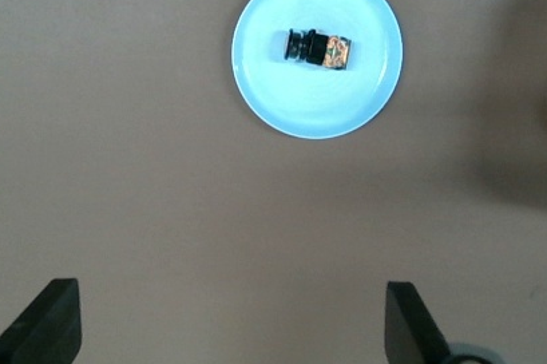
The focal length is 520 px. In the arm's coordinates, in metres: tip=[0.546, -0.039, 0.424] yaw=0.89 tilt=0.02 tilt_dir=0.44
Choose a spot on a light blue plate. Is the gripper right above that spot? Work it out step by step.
Light blue plate: pixel (306, 101)
Spot straight below the gripper: (251, 132)
Offset right in the image ~ 0.064 m
Offset up in the image ~ 0.035 m
Image right, in the arm's axes = (cos(yaw), sin(yaw)) = (cos(0.89), sin(0.89)) = (0.629, 0.777)
Image up, in the arm's axes = (-sin(yaw), cos(yaw)) = (-0.777, 0.629)
Move = offset right * image right + offset up * image up = 0.064 * (0.629, 0.777) + 0.035 * (-0.777, 0.629) = (0.013, 0.072) m
Target = tip + move = (0.546, -0.039) + (0.013, 0.072) = (0.559, 0.033) m
Distance to move = sqrt(0.013**2 + 0.072**2) = 0.073 m
Lined up (within 0.02 m)? 0.073 >= 0.02, so no
